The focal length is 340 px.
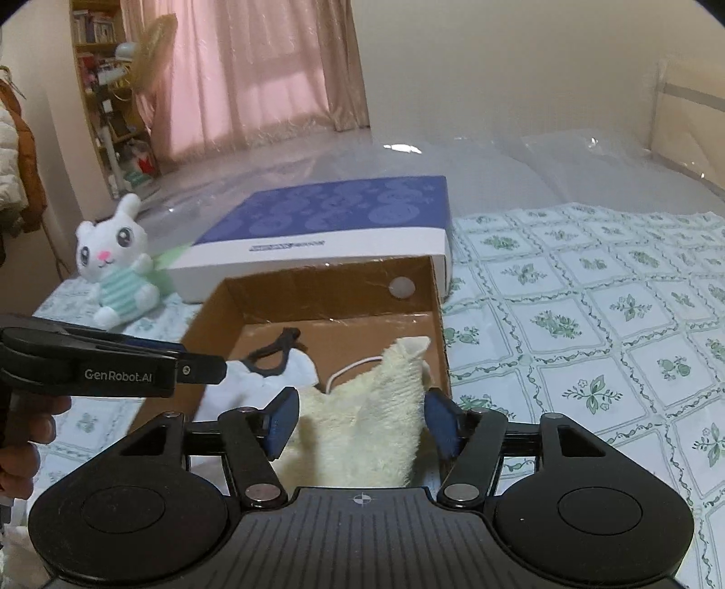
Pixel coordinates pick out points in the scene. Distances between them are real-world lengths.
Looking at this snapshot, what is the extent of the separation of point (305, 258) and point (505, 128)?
3.482 ft

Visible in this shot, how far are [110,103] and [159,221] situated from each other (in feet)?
3.18

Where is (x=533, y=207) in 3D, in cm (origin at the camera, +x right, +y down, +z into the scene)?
(29.0, -17.9, 50.3)

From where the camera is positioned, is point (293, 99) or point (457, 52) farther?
point (293, 99)

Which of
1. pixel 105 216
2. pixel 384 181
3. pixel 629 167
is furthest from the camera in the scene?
pixel 105 216

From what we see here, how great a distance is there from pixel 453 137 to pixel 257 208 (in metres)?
0.81

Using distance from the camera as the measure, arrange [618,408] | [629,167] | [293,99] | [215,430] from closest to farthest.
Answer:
[215,430], [618,408], [629,167], [293,99]

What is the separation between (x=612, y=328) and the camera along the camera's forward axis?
26.4 centimetres

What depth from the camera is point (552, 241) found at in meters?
0.40

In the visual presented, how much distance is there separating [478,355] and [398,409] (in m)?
0.13

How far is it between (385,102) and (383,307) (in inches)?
37.62

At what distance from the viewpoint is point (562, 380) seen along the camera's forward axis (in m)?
0.24

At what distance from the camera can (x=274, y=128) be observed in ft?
5.52

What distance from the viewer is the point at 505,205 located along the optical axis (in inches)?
20.57

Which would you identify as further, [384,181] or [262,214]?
[384,181]

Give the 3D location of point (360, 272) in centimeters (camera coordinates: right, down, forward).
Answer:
(-0.2, -3.8, 31.9)

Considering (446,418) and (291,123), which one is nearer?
(446,418)

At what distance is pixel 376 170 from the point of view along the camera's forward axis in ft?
2.54

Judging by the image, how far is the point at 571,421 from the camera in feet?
0.28

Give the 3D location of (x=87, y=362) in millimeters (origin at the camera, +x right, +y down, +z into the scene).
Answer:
(-109, 19, 101)

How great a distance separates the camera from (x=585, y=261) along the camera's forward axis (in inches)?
13.85

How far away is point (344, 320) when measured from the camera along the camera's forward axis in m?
0.34

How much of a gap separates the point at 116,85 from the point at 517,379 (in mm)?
1914
